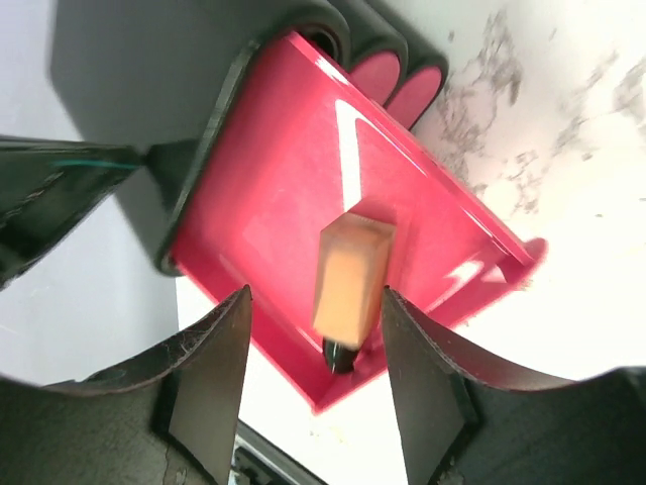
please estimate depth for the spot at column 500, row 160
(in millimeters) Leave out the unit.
277

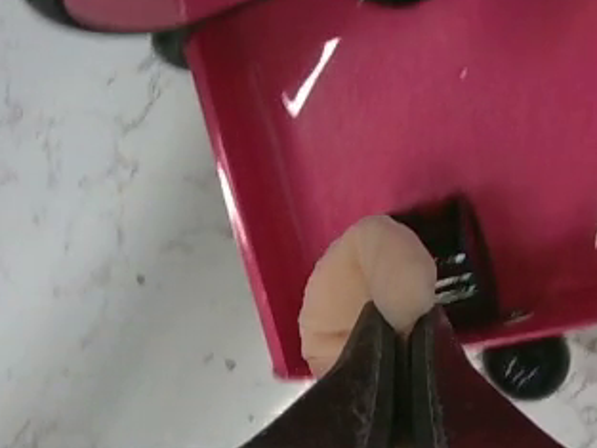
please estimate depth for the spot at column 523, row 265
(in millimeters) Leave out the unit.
263

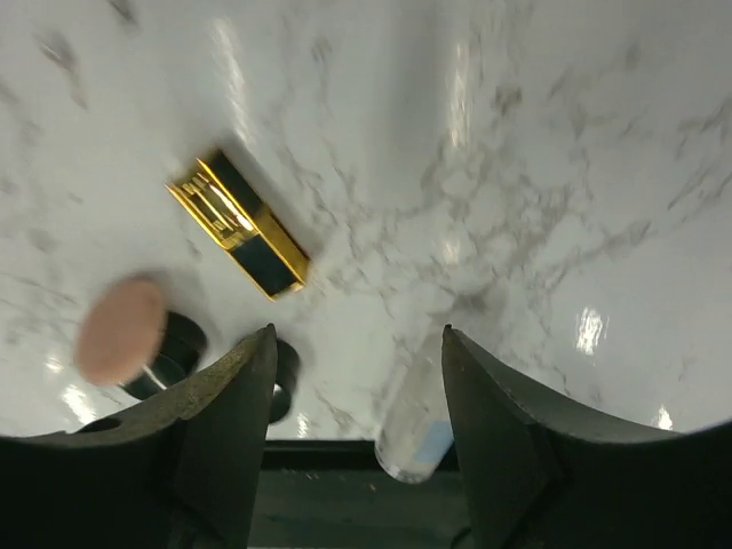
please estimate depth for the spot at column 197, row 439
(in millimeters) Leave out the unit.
78

